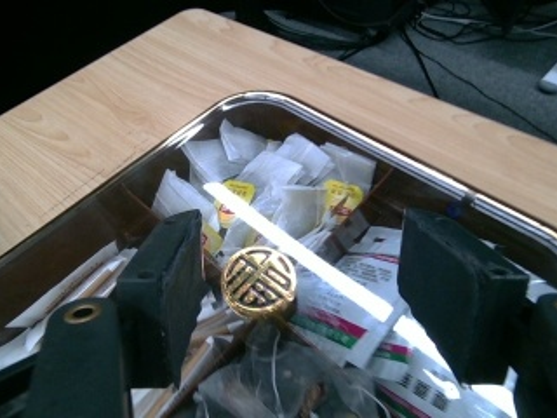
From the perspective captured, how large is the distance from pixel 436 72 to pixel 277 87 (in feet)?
4.203

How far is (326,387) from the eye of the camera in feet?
0.537

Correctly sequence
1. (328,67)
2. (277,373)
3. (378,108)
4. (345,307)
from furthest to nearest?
(328,67), (378,108), (345,307), (277,373)

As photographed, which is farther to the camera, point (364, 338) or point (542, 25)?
point (542, 25)

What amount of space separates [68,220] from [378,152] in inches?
7.65

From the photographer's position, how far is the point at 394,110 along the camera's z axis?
0.352 m

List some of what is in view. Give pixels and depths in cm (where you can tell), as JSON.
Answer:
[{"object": "round gold knob", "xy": [260, 281], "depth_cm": 16.9}, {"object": "clear lid", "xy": [241, 204]}]

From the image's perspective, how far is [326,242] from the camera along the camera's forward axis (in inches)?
8.47

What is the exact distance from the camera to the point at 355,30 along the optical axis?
5.005ft

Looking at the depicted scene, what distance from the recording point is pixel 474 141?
324 mm

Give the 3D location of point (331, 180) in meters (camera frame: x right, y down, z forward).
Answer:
(0.035, -0.019, 0.253)

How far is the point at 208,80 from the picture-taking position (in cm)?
39.2

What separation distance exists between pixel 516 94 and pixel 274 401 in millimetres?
1529

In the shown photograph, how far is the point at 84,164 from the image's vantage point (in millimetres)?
328

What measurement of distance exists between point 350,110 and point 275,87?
0.263ft

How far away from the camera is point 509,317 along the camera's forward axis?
7.1 centimetres

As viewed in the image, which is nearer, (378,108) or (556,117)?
(378,108)

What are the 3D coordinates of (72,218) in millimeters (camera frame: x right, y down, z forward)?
(-122, 6, 221)
